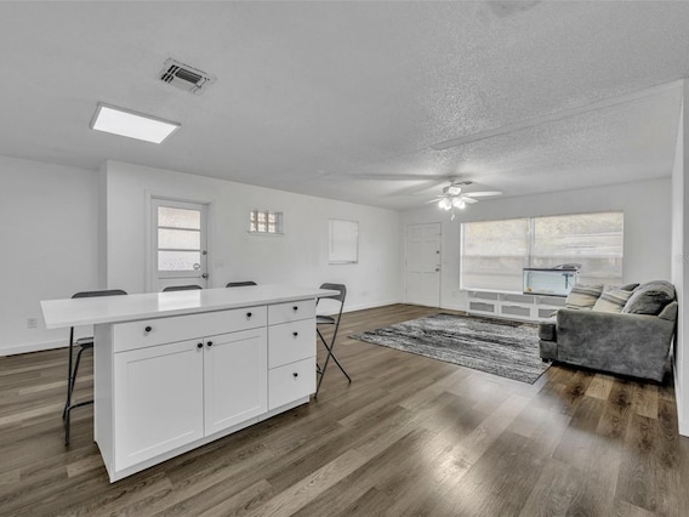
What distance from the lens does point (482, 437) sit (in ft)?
7.02

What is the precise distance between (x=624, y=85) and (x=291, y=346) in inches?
116

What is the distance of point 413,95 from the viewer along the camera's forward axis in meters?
2.30

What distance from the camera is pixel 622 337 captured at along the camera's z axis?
319cm

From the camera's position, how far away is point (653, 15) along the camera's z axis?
5.25 ft

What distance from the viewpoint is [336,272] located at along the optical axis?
656 centimetres

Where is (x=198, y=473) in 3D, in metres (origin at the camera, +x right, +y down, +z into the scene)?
(-0.81, 1.18, 1.69)

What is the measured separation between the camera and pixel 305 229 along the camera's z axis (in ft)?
19.5

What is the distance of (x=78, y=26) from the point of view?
152 centimetres

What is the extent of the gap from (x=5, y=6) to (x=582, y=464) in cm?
380

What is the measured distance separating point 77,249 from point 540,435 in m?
5.26

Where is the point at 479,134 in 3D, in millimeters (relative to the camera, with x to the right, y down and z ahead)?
(1272, -1183, 3060)

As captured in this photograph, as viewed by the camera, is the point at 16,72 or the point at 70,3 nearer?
the point at 70,3

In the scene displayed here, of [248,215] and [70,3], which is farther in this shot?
[248,215]

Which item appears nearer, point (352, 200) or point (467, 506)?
point (467, 506)

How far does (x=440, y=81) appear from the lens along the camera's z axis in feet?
7.00

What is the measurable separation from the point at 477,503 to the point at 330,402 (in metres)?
1.27

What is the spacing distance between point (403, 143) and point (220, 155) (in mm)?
2073

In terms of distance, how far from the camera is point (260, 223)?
207 inches

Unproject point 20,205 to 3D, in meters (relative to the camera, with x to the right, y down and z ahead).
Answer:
(-3.86, -0.63, 3.54)

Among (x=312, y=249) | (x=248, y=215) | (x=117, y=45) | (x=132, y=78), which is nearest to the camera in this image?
(x=117, y=45)

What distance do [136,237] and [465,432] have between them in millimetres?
4125

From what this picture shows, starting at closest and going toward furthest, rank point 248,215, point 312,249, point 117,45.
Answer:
1. point 117,45
2. point 248,215
3. point 312,249
